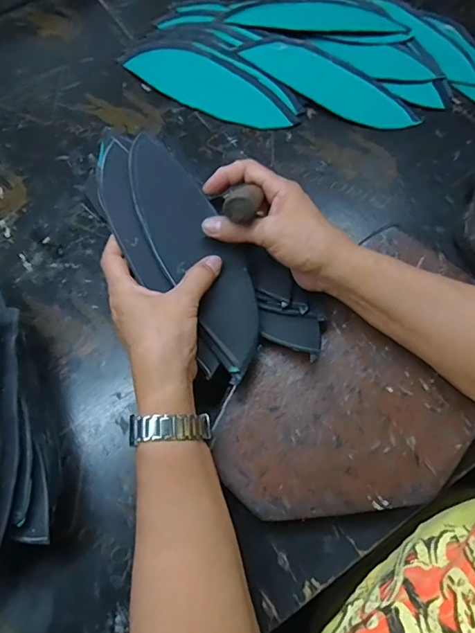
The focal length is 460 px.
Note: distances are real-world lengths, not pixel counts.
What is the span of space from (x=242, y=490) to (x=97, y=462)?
12.3cm

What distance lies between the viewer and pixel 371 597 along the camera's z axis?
28.1 centimetres

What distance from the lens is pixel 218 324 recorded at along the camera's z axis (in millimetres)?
372

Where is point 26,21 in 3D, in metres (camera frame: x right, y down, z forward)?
(-0.263, -0.368, 0.578)

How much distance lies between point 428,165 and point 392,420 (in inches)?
10.80

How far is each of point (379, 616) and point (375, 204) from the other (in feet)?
1.162

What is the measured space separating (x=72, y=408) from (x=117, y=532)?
108 mm

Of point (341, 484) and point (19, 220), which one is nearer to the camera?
point (341, 484)

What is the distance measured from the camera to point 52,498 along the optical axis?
0.369 m

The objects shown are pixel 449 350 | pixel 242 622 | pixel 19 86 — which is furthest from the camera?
pixel 19 86

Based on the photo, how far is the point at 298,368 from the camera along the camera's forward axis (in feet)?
1.262

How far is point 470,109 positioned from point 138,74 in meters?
0.377

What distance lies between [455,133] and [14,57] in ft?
1.710

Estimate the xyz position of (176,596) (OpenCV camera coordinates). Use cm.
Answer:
(-3.8, 17.3, 28.7)

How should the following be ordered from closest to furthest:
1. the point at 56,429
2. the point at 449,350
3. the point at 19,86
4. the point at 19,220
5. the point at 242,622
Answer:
the point at 242,622 < the point at 449,350 < the point at 56,429 < the point at 19,220 < the point at 19,86

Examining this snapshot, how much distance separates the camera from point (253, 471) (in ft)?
1.165

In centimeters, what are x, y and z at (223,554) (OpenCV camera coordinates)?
(-0.9, 15.7, 30.5)

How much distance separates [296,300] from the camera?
0.391 m

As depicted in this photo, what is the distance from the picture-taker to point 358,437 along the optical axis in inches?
14.18

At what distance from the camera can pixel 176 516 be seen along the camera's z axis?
300 mm

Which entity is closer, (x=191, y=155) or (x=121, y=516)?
(x=121, y=516)

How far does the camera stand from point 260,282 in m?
0.397

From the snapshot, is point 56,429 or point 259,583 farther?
point 56,429
